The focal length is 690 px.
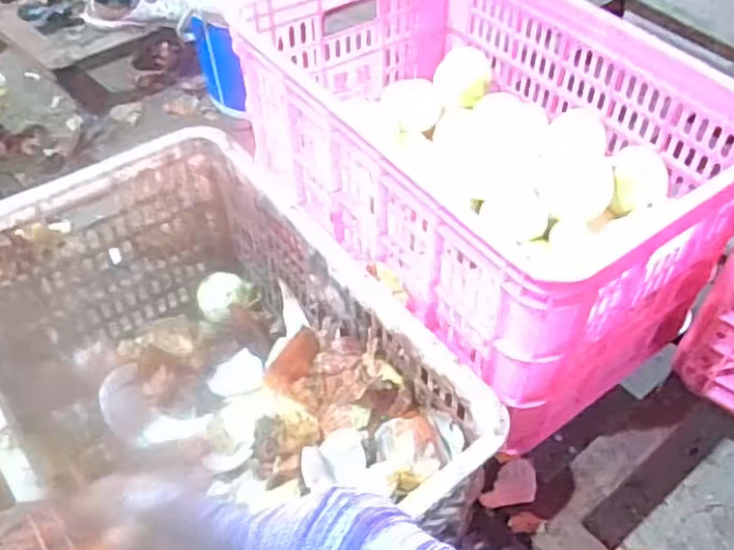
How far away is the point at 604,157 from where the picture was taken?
82.4cm

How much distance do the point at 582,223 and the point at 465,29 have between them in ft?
1.247

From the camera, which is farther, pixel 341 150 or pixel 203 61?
pixel 203 61

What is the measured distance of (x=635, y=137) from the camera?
0.794 m

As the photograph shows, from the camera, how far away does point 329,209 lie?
783 millimetres

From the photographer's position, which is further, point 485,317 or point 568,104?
point 568,104

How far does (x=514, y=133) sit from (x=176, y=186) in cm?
43.6

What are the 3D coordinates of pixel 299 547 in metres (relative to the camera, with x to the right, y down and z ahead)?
(-0.024, 0.100, 0.252)

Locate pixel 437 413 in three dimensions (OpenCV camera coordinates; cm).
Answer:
(6.9, 13.4, 65.9)

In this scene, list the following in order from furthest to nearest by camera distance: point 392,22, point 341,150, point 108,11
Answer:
point 108,11, point 392,22, point 341,150

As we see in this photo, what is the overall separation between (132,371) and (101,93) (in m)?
0.820

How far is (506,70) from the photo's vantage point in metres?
0.929

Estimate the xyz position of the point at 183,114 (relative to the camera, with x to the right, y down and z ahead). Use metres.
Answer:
(-0.344, -0.304, 1.341)

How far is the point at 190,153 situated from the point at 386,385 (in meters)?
0.378

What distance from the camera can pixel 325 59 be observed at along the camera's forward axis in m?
0.894

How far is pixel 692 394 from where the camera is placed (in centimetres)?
76.6

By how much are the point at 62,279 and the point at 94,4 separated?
706 millimetres

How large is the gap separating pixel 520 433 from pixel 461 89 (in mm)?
479

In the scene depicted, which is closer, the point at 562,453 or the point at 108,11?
the point at 562,453

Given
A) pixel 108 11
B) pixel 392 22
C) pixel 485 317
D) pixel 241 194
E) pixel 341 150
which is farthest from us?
pixel 108 11

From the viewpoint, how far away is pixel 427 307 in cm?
69.3

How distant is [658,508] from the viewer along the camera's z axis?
2.612 ft

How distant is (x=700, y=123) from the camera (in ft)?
2.376
